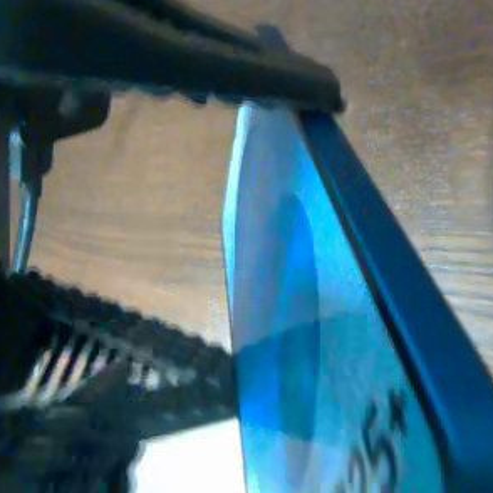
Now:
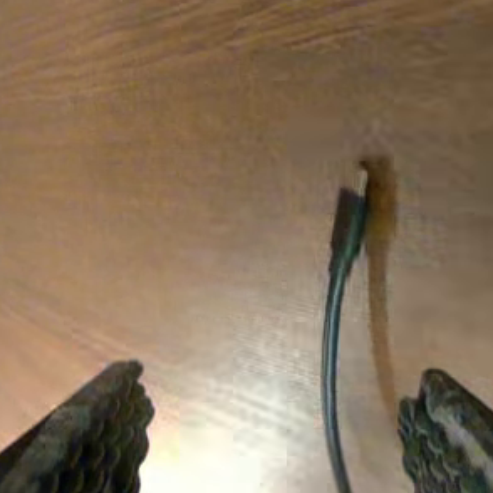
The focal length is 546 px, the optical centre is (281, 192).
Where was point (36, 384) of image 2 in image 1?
hidden
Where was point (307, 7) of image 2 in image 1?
out of view
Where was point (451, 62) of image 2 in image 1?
out of view
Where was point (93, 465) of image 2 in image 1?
on the gripper
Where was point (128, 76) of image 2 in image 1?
out of view
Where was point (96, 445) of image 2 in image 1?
on the gripper
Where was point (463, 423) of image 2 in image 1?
on the gripper
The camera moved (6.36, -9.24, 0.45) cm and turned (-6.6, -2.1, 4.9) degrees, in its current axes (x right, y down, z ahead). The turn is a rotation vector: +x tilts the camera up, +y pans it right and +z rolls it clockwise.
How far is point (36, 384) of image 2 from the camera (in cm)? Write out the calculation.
Match in image 1: hidden, so can't triangulate
Depth: about 46.9 cm
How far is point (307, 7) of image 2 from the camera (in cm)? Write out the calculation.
Match in image 1: out of view, so can't triangulate
Depth: about 15.6 cm
